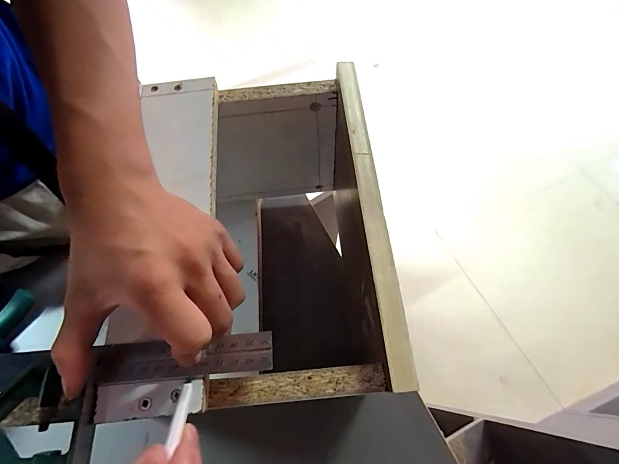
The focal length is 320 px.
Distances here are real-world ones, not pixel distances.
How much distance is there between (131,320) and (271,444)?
10.50 inches

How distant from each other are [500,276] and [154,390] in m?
1.481

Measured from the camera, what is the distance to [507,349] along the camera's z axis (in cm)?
121.9

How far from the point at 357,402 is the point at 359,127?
1.104ft

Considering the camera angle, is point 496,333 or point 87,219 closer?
point 87,219

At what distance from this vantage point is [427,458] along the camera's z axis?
1.245 ft

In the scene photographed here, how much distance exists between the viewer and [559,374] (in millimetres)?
1171

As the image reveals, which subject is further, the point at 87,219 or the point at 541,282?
the point at 541,282

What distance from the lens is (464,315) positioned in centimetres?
127.0

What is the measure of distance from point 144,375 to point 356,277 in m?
0.324

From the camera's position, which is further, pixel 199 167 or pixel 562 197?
pixel 562 197

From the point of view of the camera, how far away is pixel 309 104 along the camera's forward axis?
35.0 cm

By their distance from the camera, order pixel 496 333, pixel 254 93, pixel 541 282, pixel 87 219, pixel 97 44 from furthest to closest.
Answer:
pixel 541 282 → pixel 496 333 → pixel 254 93 → pixel 97 44 → pixel 87 219

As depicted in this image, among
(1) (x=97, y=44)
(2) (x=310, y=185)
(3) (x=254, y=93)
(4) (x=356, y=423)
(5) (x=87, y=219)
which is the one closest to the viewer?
(5) (x=87, y=219)

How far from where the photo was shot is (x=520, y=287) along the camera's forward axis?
1.370 meters

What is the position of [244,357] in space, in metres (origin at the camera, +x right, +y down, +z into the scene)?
(-0.043, 0.084, 0.215)

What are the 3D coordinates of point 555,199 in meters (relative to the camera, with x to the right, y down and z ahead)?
(1.164, -0.152, 1.520)

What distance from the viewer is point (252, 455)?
38.1cm

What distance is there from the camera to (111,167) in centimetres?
21.5

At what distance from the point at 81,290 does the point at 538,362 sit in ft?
4.885

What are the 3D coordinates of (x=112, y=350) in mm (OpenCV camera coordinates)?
(-135, 81, 220)

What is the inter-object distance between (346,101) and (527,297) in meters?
1.427

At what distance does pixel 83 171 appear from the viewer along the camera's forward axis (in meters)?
0.210
